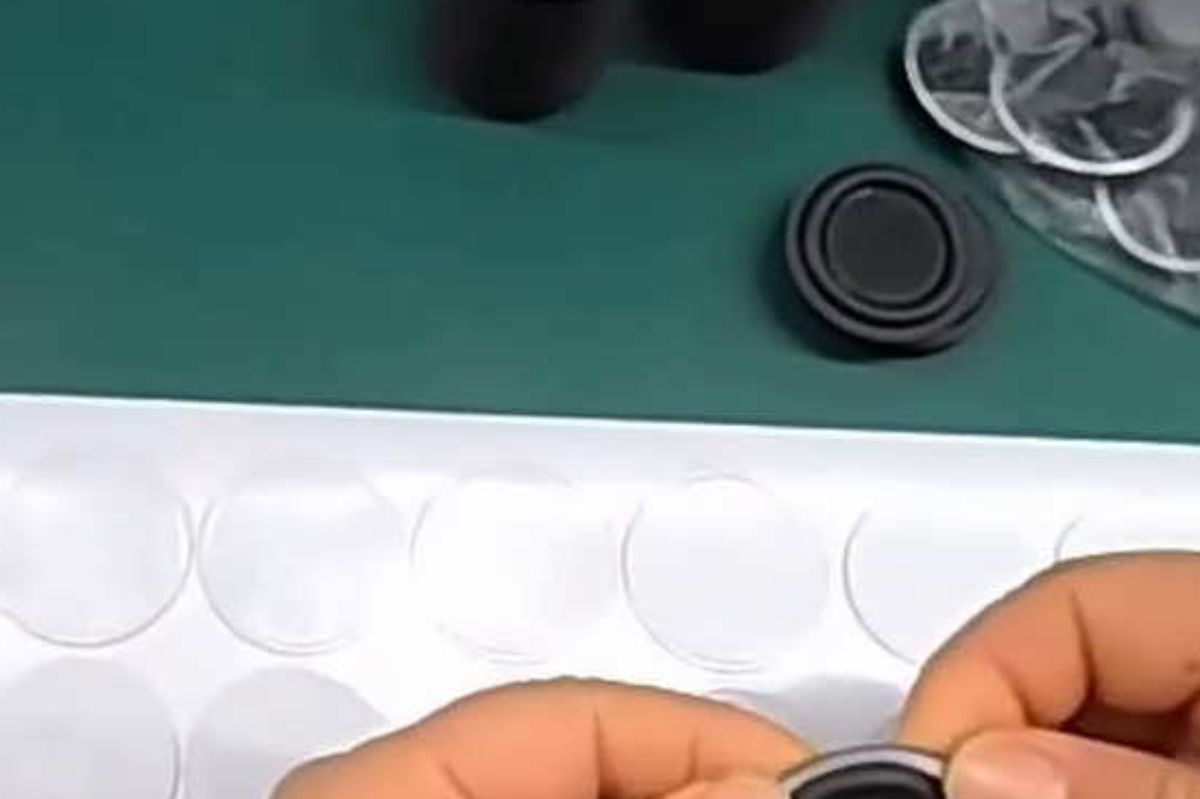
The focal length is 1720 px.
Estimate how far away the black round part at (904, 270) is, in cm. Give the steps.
Opposite edges: (781, 258), (1001, 258)
Actual size ≈ 4.4 cm
Size in the image = 1001 - 781 = 220 px
Distance from the camera = focal length * actual size / size in the image = 1720 * 4.4 / 220 = 34.4 cm
